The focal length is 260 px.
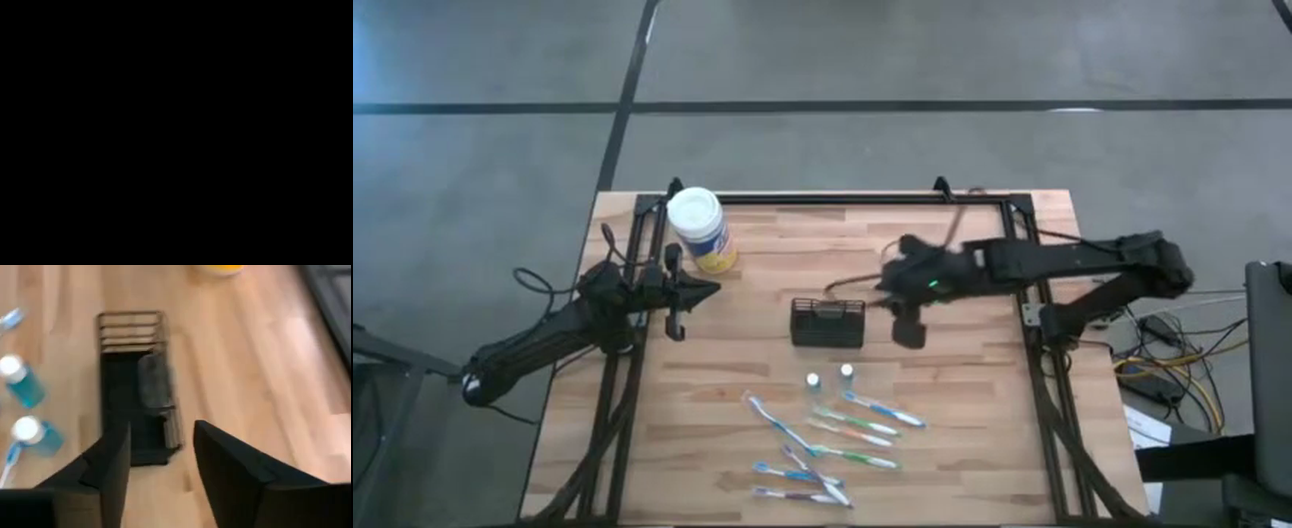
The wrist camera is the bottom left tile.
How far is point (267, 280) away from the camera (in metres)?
0.478

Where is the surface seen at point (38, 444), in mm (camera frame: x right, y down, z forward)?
(-139, 50, 250)

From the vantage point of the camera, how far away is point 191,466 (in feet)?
1.096

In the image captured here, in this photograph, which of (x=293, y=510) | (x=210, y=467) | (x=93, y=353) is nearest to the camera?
(x=293, y=510)

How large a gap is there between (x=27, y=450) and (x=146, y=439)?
0.146 metres

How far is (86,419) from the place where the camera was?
12.81 inches

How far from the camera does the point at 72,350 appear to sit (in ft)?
1.171

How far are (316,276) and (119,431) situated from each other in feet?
1.713

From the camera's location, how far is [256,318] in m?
0.442

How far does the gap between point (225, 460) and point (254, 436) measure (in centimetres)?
30.1

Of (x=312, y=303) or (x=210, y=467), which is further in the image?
(x=312, y=303)

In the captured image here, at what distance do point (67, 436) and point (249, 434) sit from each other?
0.784ft

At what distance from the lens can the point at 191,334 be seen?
0.406 metres

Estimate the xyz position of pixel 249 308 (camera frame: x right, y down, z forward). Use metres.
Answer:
(0.122, -0.147, 0.447)

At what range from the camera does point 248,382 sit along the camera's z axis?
39.5 centimetres

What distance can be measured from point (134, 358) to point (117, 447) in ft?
0.971

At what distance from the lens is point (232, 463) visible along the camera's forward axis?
7.6 cm

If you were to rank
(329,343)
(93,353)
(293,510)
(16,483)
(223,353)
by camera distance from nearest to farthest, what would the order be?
(293,510), (16,483), (93,353), (223,353), (329,343)

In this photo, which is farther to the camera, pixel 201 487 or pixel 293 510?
pixel 201 487

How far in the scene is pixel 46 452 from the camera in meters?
0.283

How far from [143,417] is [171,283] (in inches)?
9.54

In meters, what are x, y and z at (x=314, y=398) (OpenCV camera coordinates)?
(0.201, 0.003, 0.406)
